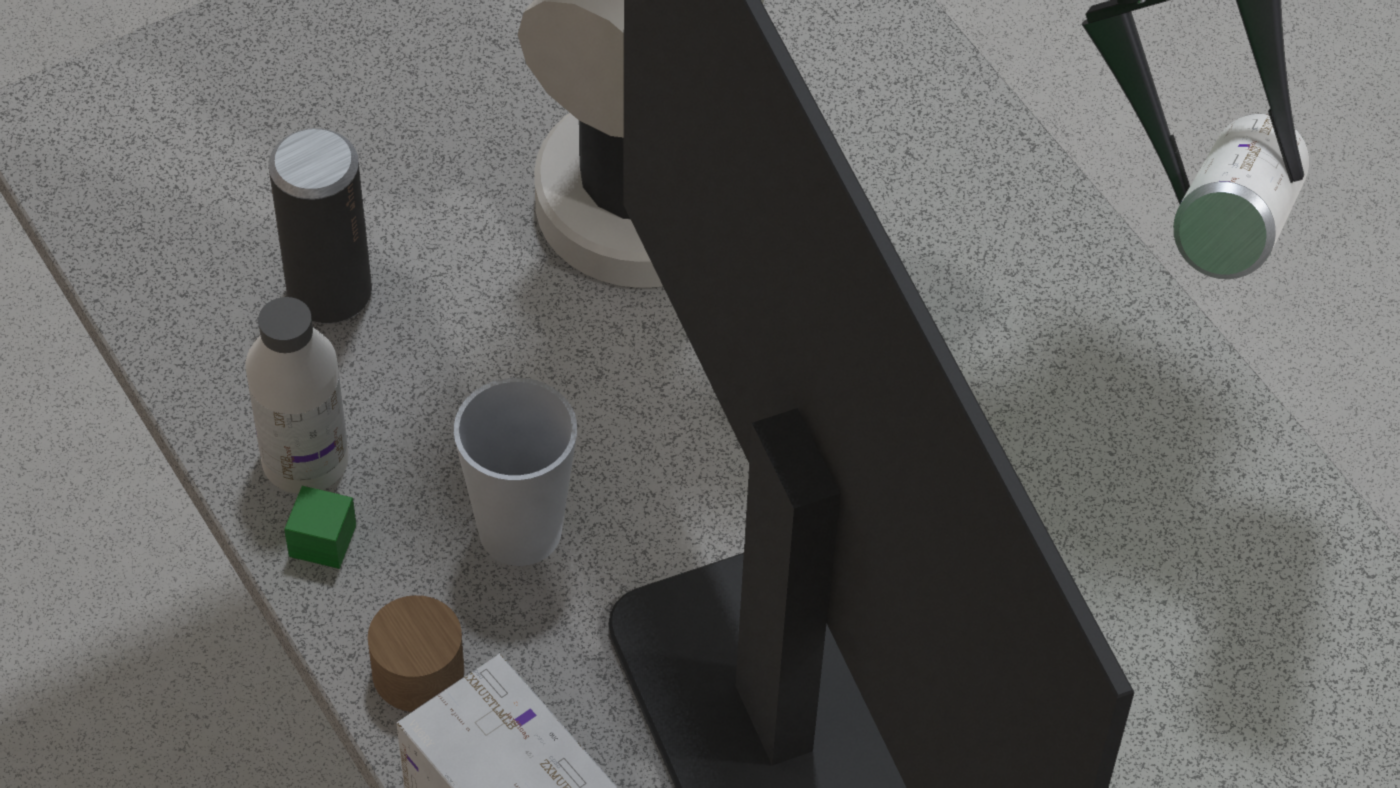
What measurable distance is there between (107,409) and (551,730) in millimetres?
1078

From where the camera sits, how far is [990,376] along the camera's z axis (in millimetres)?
1968

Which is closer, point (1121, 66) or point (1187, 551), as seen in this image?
point (1121, 66)

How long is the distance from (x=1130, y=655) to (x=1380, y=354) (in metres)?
0.99

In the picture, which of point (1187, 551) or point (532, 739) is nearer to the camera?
point (532, 739)

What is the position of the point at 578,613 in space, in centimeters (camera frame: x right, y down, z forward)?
(-7.1, 12.8, 186.6)

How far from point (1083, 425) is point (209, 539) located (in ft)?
3.10

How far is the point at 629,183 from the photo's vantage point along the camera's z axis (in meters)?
1.82

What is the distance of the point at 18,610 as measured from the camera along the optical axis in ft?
8.51

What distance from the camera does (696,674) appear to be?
183.3 centimetres

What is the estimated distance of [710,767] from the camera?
1799mm

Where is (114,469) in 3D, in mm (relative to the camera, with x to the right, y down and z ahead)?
(-491, 63, 2674)

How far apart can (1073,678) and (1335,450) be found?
1.44 meters

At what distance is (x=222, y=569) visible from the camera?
2.62 metres

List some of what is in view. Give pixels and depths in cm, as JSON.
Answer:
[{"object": "cup", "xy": [517, 445], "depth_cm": 186.9}, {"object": "cylinder", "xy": [415, 651], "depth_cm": 180.2}]

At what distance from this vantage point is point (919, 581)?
1.50 m

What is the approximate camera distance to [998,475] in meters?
1.34

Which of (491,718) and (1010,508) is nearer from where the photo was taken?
(1010,508)
